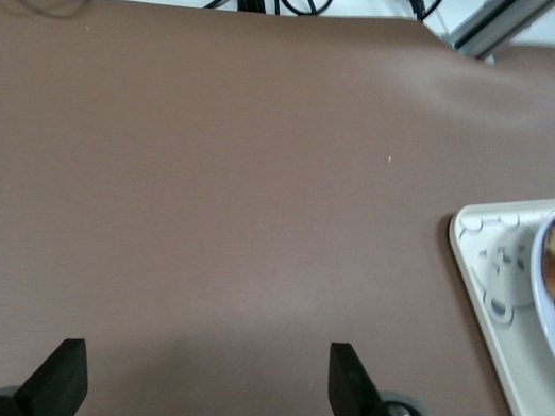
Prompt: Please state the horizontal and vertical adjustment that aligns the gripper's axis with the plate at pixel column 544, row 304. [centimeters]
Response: Shift 27.4 centimeters right and 3.5 centimeters down.

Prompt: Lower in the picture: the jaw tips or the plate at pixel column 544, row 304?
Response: The jaw tips are lower in the picture.

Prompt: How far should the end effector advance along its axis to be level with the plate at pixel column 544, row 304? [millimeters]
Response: Around 182 millimeters forward.

